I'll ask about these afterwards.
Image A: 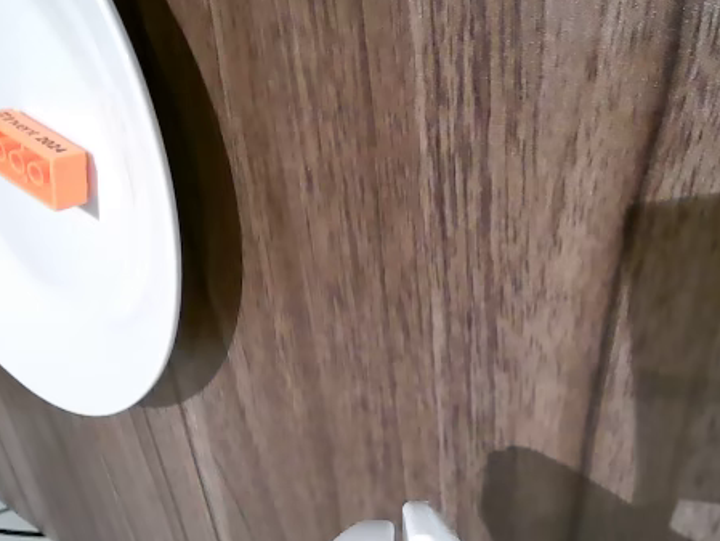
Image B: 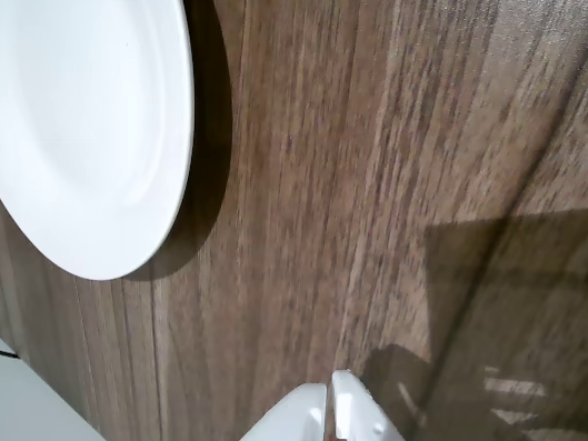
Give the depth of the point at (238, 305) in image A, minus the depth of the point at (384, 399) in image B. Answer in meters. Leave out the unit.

0.031

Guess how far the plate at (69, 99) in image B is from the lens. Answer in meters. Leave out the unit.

0.189

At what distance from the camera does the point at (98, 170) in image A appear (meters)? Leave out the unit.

0.168

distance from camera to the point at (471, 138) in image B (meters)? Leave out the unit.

0.100

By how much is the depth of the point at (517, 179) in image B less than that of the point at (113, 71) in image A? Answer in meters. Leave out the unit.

0.031

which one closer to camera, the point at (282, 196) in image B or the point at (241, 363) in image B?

point at (282, 196) in image B

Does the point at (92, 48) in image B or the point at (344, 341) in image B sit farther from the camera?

point at (92, 48) in image B

